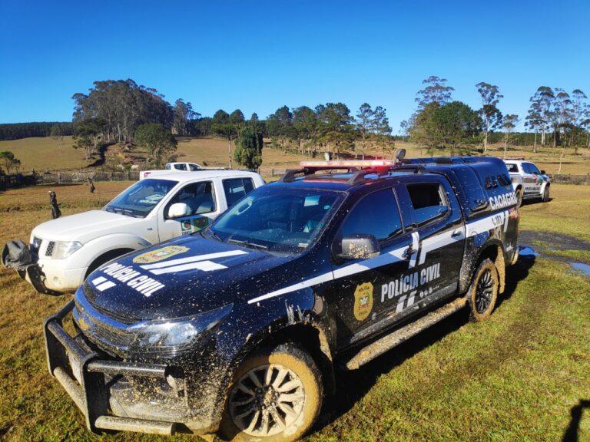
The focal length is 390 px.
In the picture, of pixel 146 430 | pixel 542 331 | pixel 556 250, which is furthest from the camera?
pixel 556 250

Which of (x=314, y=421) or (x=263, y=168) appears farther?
(x=263, y=168)

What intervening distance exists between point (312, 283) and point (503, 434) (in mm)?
1793

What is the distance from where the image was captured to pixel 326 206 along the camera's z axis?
130 inches

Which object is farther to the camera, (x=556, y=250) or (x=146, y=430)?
(x=556, y=250)

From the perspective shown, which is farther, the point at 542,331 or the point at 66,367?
the point at 542,331

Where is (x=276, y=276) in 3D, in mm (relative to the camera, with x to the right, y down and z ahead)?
(-123, 378, 2623)

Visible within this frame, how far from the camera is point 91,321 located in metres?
2.60

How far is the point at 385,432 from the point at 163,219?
407 cm

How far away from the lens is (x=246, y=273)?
2598 mm

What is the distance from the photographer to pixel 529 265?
23.7 ft

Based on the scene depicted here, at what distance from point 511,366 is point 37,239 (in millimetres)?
5855

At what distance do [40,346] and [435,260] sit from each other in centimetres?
433

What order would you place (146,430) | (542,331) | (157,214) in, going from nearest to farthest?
(146,430) → (542,331) → (157,214)

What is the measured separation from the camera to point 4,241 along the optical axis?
961 cm

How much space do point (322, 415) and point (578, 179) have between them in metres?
36.6

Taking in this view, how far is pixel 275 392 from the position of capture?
2.58 meters

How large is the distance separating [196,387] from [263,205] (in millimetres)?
1986

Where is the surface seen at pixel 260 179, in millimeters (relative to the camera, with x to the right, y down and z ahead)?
(-637, -763, 7035)

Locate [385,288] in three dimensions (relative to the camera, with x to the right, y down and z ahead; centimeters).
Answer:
(77, 58, 332)

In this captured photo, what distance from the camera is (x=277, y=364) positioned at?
8.28ft

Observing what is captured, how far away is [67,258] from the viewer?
471cm

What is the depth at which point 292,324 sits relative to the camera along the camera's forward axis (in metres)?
2.58
